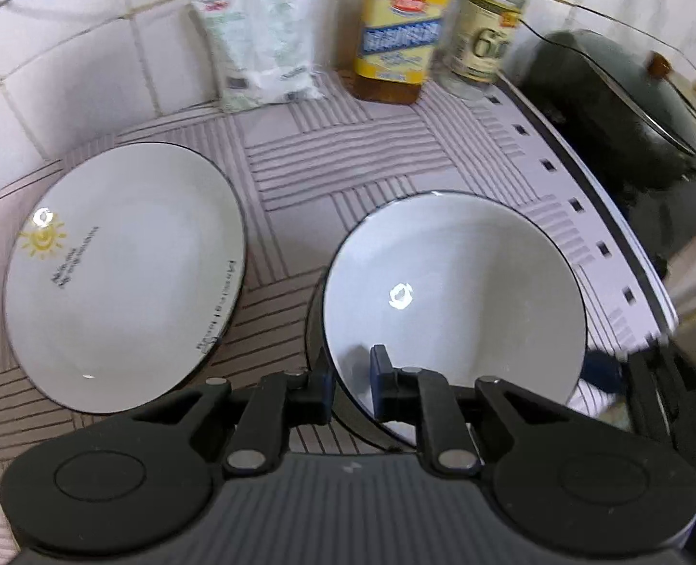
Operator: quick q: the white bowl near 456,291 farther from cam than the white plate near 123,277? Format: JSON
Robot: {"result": false}
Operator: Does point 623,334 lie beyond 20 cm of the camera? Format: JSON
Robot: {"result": true}
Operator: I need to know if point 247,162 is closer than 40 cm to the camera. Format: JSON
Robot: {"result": true}
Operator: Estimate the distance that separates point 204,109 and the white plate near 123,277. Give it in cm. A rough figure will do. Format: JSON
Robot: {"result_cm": 20}
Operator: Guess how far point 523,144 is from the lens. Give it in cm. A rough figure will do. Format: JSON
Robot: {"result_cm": 36}
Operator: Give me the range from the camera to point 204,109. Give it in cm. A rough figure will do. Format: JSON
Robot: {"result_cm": 33}
